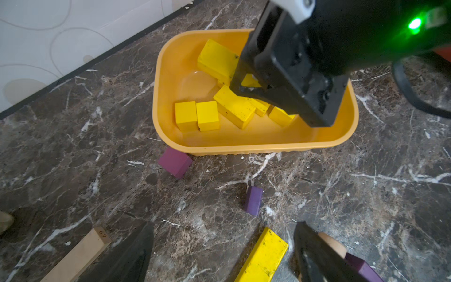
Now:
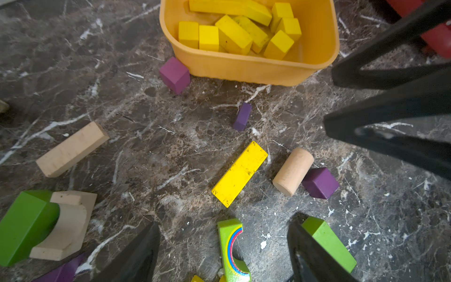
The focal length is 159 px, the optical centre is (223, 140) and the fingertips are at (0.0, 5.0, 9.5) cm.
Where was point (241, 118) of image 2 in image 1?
[252, 205]
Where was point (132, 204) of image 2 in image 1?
out of view
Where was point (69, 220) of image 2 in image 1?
out of view
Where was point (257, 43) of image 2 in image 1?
[260, 108]
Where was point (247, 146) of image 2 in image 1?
[262, 233]
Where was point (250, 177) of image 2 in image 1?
[271, 277]
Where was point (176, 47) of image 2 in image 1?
[172, 145]
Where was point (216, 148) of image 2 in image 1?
[227, 239]
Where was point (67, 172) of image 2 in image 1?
out of view
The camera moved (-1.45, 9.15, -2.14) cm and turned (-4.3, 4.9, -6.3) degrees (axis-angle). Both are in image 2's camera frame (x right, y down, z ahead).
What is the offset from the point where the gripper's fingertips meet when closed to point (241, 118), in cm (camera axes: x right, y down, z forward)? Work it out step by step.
Match in image 1: (252, 205)
Lens distortion: small
With the camera's turn undone = (252, 205) rotated by (4.3, -4.9, 6.3) degrees = (231, 193)
Disparity in y = 193 - 118 = 75 px
Pixels from centre = 193 - 140 = 53 px
Depth = (focal length × move down - pixels from centre × move ahead) / disparity = (159 × 9.15 - 53 × (-2.14)) / 75 = (1454.85 - (-113.42)) / 75 = 1568.27 / 75 = 20.9 cm
Right of the camera ≈ 2.3 cm
Down from the camera ≈ -2.7 cm
Offset = (right, down, depth) - fingertips = (2.3, -2.7, 20.9) - (0.0, 5.0, 9.5) = (2.3, -7.7, 11.4) cm
Between the fingers? no
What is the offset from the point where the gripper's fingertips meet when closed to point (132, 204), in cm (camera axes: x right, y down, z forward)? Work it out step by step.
Match in image 1: out of view, so can't triangulate
Estimated depth ≈ 20.4 cm
Right of the camera ≈ -11.7 cm
Down from the camera ≈ 7.8 cm
Offset = (right, down, depth) - fingertips = (-11.7, 7.8, 20.4) - (0.0, 5.0, 9.5) = (-11.7, 2.8, 10.9) cm
Between the fingers? no
